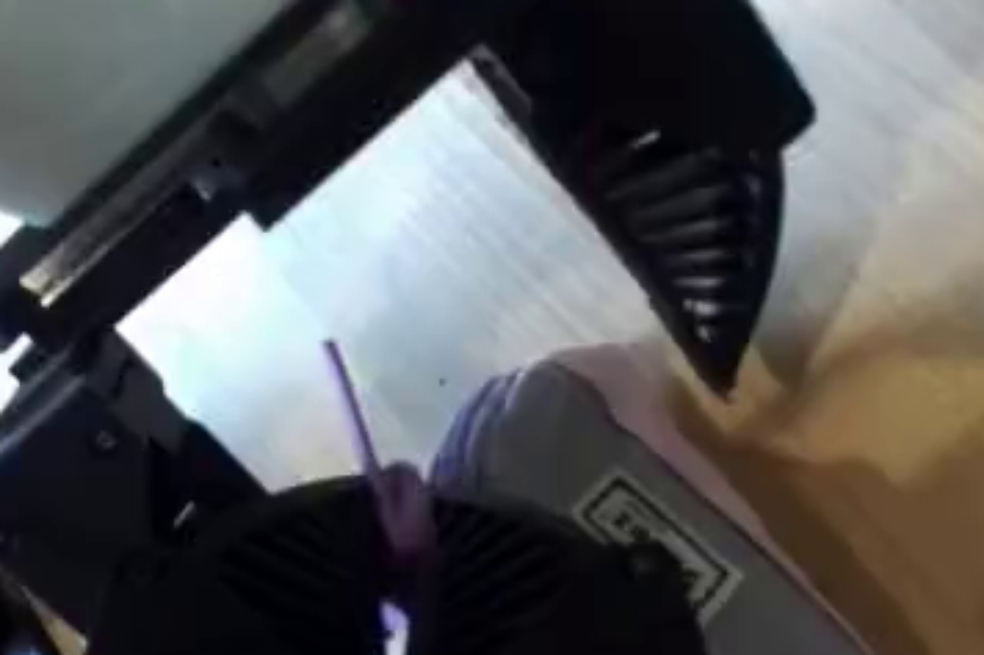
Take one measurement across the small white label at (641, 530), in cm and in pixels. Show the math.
True span ≈ 4.0 cm
Edge pixels: (593, 489), (722, 601)
Span in the image = √((722 − 593)² + (601 − 489)²) = 171 px
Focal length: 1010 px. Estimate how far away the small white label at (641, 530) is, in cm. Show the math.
Distance = focal length × true span ÷ span in the image = 1010 × 4.0 ÷ 171 = 23.6 cm
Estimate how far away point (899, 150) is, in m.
0.265
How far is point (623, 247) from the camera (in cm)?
21.7
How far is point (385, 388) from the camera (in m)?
0.346
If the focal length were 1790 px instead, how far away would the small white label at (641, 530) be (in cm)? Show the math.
Distance = focal length × true span ÷ span in the image = 1790 × 4.0 ÷ 171 = 41.9 cm
